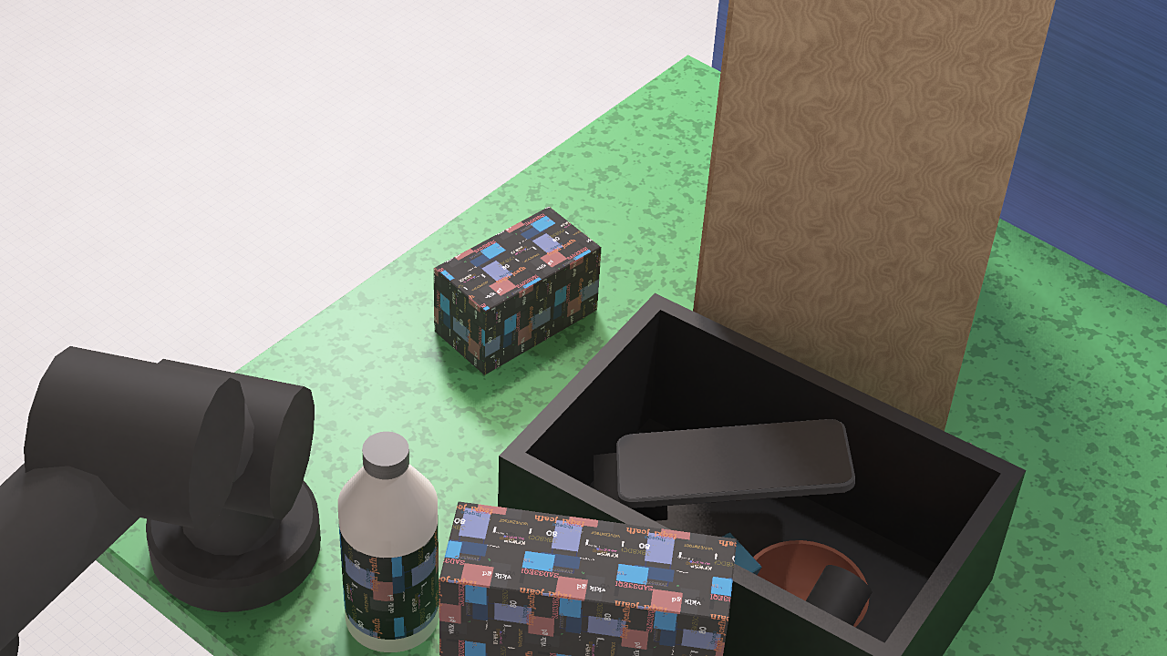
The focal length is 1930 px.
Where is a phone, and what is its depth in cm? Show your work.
Position in the image: (734, 464)
Opposite edges: (617, 472), (850, 454)
Apparent span = sqrt((850 - 617)^2 + (472 - 454)^2) = 234 px
Actual span: about 16.0 cm
Distance = focal length * actual span / apparent span = 1930 * 16.0 / 234 = 132.0 cm
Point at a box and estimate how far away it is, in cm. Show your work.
Position in the image: (516, 289)
Opposite edges: (438, 333), (595, 242)
Apparent span = sqrt((595 - 438)^2 + (333 - 242)^2) = 181 px
Actual span: about 14.6 cm
Distance = focal length * actual span / apparent span = 1930 * 14.6 / 181 = 155.7 cm
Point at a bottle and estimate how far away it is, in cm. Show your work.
Position in the image: (389, 548)
Opposite edges: (340, 543), (438, 540)
Apparent span = sqrt((438 - 340)^2 + (543 - 540)^2) = 98 px
Actual span: about 6.4 cm
Distance = focal length * actual span / apparent span = 1930 * 6.4 / 98 = 126.0 cm
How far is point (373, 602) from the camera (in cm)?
129.4
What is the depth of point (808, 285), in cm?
141.3
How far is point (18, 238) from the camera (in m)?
2.692
